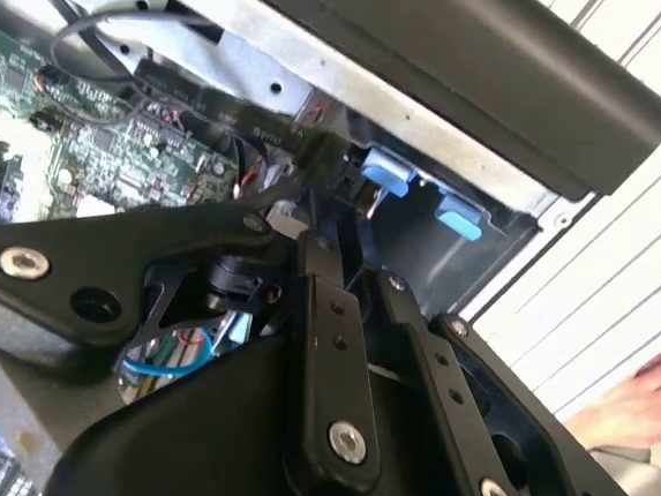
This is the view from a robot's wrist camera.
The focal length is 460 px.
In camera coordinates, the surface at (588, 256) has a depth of 13.6in.
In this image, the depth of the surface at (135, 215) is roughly 3.6in.
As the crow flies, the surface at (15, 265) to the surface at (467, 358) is 3.7in.
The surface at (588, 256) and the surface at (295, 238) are 11.8in apart.
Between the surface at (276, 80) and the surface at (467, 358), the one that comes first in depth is the surface at (467, 358).
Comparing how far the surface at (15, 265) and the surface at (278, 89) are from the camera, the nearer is the surface at (15, 265).
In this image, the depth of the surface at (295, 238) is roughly 4.9in.
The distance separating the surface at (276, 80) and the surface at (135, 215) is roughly 4.7in.
